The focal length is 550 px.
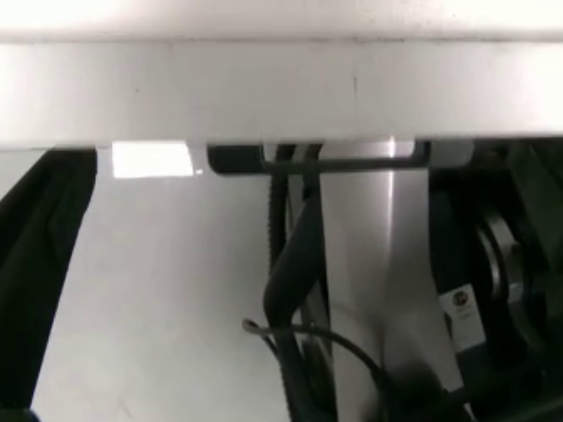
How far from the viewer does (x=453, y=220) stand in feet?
1.665

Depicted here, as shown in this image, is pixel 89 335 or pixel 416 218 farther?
pixel 89 335

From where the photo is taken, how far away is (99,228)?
67.1 centimetres

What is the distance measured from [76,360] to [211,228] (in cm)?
25.0

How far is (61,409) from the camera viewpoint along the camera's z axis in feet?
2.390

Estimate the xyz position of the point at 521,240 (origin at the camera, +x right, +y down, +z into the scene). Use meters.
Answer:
(0.215, 0.026, 0.498)

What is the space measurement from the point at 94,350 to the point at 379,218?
46.2cm

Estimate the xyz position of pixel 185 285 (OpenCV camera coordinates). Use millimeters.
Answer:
(-124, 95, 708)

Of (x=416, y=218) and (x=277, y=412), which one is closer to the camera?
(x=416, y=218)

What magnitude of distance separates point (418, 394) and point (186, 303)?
0.351 meters

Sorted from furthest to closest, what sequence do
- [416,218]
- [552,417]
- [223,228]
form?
[223,228], [416,218], [552,417]

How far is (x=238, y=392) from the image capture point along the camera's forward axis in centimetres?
76.2

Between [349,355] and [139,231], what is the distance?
1.093ft

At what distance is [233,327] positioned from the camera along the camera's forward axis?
28.77 inches

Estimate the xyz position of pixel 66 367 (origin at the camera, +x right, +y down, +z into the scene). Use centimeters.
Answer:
(-28.0, 20.3, 71.5)

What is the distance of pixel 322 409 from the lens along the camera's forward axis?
50.4cm

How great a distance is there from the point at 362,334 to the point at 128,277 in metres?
0.352

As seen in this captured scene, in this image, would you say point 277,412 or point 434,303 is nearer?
point 434,303

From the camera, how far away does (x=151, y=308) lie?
0.710 m

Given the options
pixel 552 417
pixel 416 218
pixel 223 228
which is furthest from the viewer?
pixel 223 228

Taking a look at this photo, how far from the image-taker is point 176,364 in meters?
0.736

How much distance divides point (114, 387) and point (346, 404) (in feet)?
1.262

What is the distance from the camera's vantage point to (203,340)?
2.401ft
